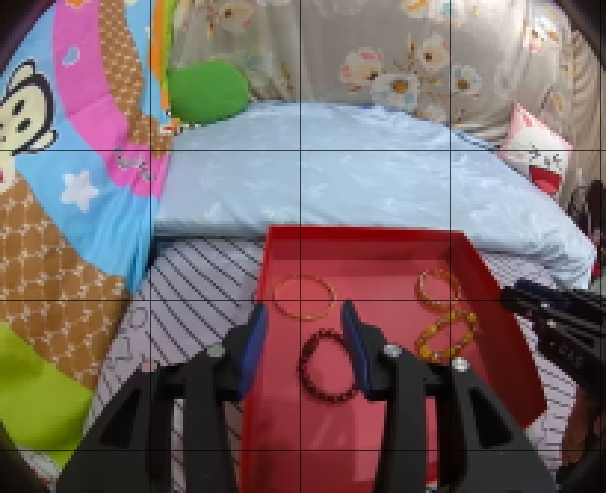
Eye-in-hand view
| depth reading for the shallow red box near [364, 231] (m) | 0.242 |
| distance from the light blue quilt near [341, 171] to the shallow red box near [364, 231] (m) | 0.175 |
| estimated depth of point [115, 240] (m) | 0.233 |
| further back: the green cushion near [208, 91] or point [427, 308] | green cushion near [208, 91] |
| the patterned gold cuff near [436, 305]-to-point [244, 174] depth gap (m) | 0.136 |
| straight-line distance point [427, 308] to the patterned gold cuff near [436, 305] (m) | 0.010 |
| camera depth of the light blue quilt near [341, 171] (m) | 0.377 |
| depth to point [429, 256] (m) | 0.265 |
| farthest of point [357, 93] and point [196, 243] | point [357, 93] |
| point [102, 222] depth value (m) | 0.231 |
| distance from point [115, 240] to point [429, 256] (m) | 0.409 |
